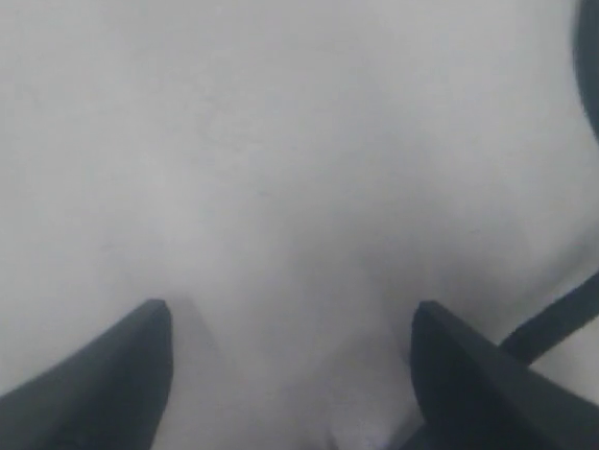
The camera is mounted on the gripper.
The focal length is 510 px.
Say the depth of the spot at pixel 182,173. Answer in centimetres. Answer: 13.2
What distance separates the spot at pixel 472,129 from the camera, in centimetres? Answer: 12.8
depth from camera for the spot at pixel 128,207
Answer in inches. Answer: 5.2
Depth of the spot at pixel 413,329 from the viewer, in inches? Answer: 4.7
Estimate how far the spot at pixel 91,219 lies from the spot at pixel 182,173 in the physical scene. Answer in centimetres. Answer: 2.6
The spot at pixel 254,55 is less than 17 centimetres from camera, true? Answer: Yes
